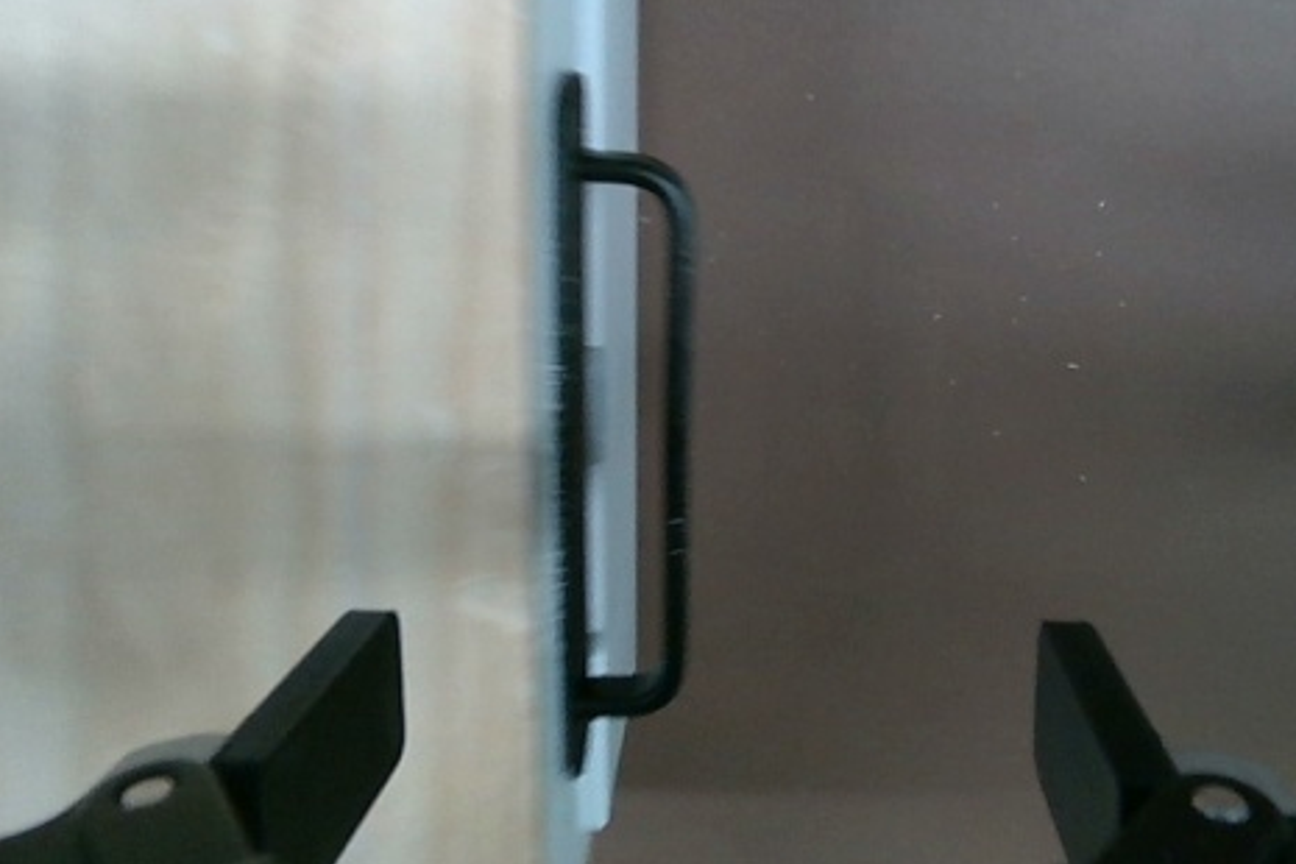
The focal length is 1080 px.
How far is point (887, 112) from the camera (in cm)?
43.9
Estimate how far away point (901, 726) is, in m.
0.508
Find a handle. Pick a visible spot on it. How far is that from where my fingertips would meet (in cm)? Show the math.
Where the fingertips would meet: pixel (721, 682), depth: about 16.4 cm
Handle: pixel (648, 692), depth: about 30.6 cm
Ahead = object depth - fingertip depth = 30.6 - 16.4 = 14.2 cm
Right of the fingertips: about -3.0 cm
Down from the fingertips: about 5.7 cm
Distance = sqrt(ahead^2 + right^2 + down^2) = sqrt(14.2^2 + (-3.0)^2 + 5.7^2) = 15.6 cm
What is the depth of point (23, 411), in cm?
23.6
